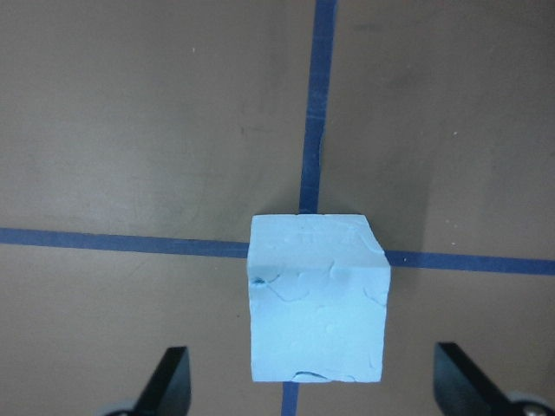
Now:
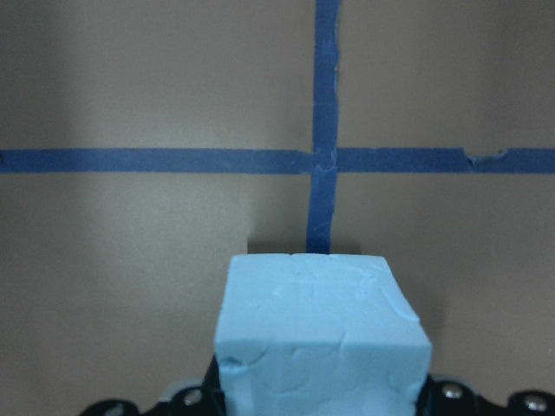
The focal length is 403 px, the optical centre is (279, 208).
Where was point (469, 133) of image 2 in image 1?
out of view
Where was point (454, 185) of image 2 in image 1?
out of view
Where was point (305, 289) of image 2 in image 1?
moved
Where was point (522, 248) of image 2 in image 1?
[27, 291]
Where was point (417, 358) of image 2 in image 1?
moved
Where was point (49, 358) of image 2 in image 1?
out of view
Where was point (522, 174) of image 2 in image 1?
[11, 244]
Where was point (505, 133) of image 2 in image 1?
out of view
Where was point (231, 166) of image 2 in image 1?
out of view
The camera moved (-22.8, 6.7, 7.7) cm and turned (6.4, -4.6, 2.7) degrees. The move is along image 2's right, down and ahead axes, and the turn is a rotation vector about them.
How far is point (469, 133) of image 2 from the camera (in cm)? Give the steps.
Match in image 1: out of view, so can't triangulate
Depth by eye ~ 15.7 cm
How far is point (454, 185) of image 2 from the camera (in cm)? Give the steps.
Match in image 1: out of view, so can't triangulate
Depth by eye ~ 16.2 cm
